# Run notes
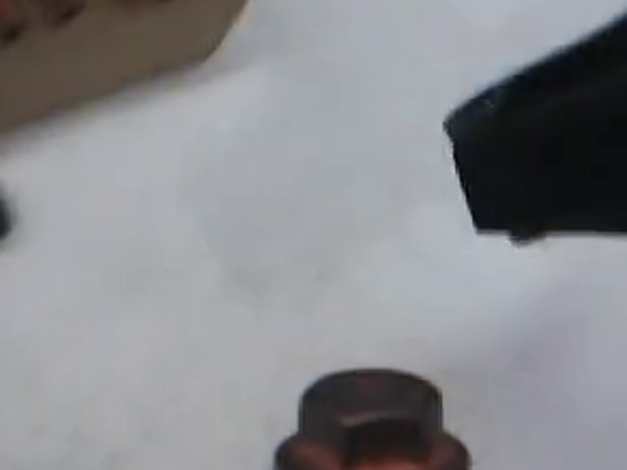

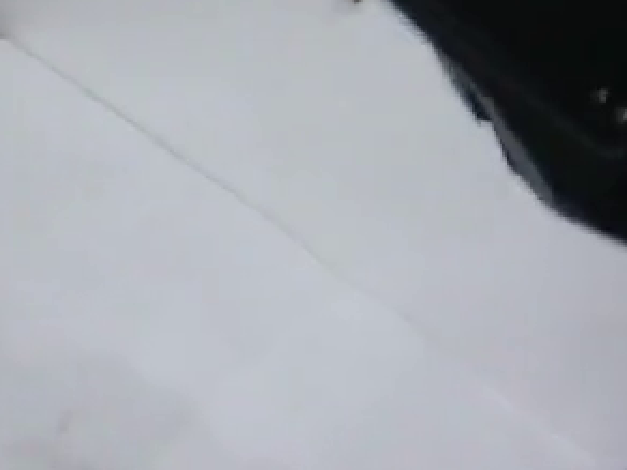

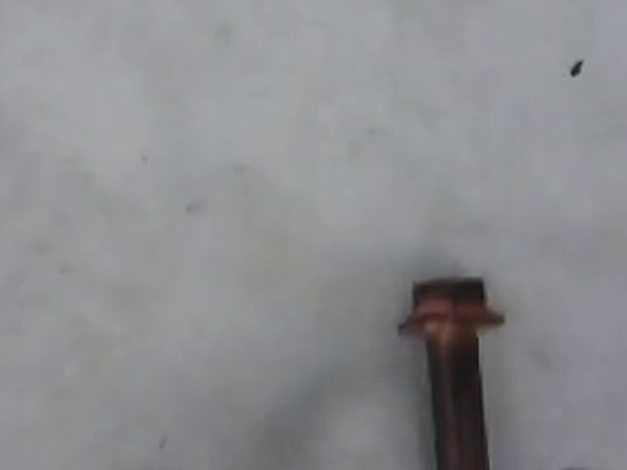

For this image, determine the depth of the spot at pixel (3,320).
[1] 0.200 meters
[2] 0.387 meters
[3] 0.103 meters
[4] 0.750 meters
1
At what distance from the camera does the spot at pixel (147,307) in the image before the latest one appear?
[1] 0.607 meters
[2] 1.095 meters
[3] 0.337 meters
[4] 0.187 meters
1
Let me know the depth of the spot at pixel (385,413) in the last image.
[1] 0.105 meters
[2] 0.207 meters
2
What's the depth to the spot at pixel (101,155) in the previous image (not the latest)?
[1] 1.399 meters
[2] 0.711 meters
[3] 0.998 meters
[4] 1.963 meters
2
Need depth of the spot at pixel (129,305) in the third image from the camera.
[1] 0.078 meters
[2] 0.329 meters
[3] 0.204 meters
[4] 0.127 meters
3
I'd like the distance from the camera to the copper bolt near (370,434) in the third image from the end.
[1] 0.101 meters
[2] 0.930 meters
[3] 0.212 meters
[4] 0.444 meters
1
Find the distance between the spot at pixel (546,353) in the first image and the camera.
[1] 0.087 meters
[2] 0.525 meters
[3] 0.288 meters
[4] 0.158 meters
2
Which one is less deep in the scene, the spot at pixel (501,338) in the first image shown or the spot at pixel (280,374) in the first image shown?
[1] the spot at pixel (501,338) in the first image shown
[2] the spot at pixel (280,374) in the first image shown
2
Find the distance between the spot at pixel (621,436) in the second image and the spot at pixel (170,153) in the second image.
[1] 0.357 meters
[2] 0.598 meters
1
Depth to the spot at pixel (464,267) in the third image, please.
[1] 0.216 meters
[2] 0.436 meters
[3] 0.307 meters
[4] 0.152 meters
1
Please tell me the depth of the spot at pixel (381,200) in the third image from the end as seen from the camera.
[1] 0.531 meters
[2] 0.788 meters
1
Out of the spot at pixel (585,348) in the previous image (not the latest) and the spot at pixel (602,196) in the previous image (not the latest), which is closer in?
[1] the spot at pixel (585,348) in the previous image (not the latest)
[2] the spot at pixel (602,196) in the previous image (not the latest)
2
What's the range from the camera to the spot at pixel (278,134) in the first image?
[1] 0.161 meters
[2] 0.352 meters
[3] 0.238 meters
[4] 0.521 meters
4
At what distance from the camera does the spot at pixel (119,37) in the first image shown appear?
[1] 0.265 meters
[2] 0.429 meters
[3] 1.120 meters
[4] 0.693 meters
2
